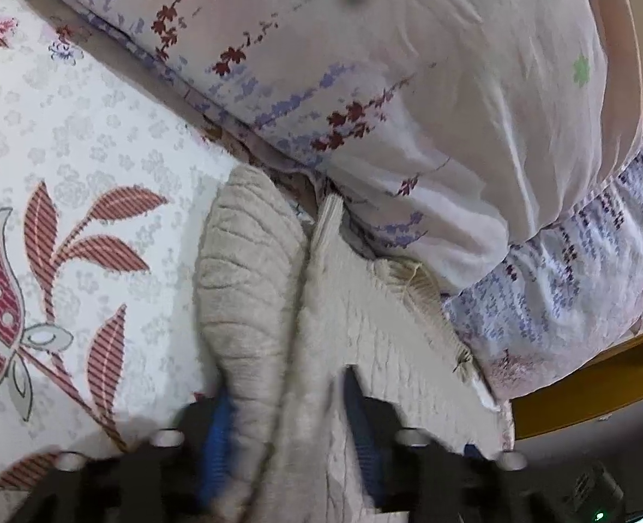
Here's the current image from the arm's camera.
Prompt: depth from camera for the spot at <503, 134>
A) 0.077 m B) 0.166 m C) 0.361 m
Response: B

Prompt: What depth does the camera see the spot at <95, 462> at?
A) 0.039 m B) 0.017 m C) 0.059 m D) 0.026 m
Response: C

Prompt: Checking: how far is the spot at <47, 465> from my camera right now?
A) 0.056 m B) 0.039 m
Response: A

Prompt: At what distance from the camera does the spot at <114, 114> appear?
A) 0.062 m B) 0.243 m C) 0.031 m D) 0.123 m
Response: D

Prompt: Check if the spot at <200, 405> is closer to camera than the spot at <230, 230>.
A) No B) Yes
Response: B

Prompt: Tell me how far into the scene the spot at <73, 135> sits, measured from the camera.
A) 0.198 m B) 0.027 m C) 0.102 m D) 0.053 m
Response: C

